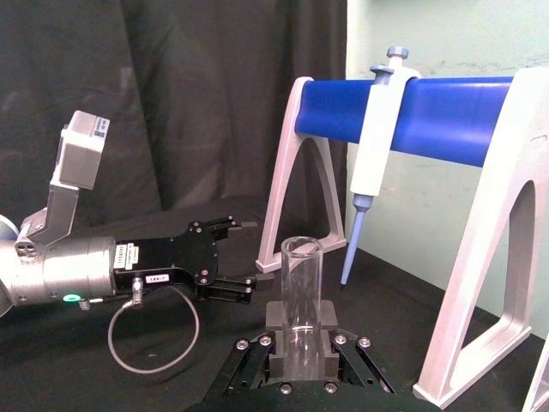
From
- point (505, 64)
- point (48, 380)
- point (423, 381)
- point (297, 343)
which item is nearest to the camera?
point (297, 343)

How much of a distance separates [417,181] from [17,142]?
80.1 centimetres

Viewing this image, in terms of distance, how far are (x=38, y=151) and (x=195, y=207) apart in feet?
1.042

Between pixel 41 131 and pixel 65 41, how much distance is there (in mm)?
161

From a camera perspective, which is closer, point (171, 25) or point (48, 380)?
point (48, 380)

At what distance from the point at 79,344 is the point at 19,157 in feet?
1.293

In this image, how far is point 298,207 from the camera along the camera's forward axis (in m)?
0.983

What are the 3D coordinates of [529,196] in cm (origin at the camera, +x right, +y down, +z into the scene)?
(21.3, -0.9, 27.8)

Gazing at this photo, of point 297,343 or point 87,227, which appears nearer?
point 297,343

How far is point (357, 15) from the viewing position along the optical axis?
79.7cm

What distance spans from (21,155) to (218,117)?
15.14 inches

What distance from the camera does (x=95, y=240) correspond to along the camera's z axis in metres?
0.315

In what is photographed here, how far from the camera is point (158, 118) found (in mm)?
705

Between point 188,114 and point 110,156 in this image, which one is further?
point 188,114

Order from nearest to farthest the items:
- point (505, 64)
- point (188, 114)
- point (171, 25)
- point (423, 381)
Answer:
point (423, 381), point (505, 64), point (171, 25), point (188, 114)

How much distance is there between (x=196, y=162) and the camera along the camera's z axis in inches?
30.74

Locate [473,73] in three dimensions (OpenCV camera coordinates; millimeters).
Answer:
(376, -250, 628)

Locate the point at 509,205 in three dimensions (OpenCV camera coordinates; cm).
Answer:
(17.7, -0.1, 25.2)

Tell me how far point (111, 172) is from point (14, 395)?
0.444 metres

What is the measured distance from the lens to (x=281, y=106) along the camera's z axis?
2.698 ft

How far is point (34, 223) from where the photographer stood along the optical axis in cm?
27.2

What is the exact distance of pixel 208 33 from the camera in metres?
0.701

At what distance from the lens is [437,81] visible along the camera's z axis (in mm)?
299
